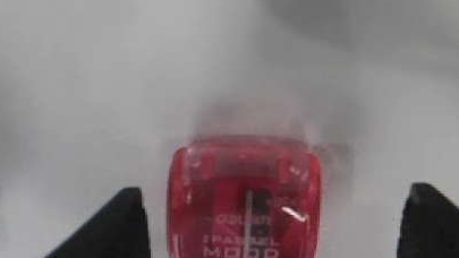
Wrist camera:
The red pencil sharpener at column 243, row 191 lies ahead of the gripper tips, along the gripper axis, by 0.7 centimeters.
